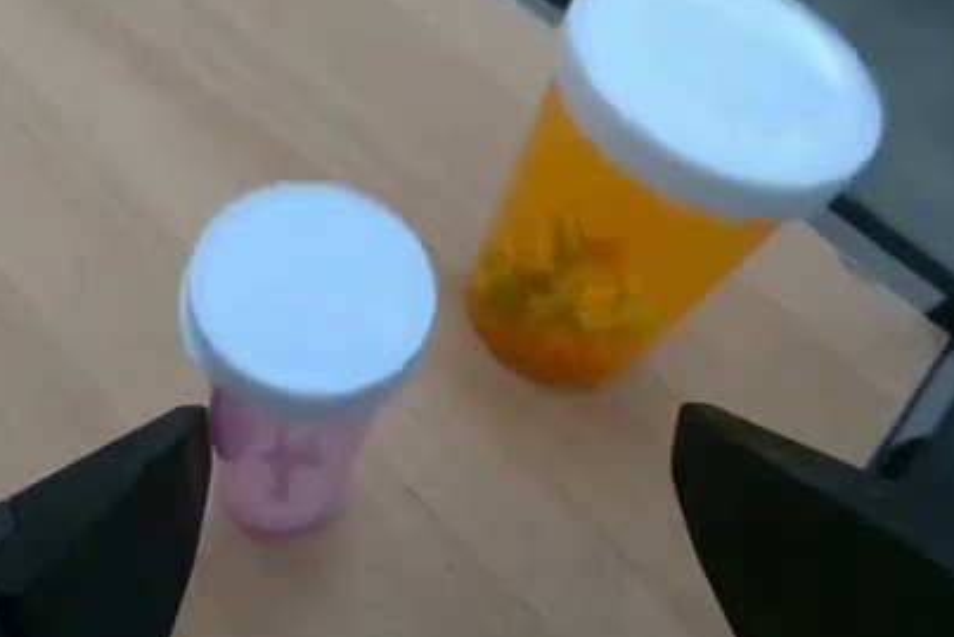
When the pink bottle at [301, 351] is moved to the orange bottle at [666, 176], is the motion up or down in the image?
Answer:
up
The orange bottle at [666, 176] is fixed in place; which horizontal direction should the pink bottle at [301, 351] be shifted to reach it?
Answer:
right
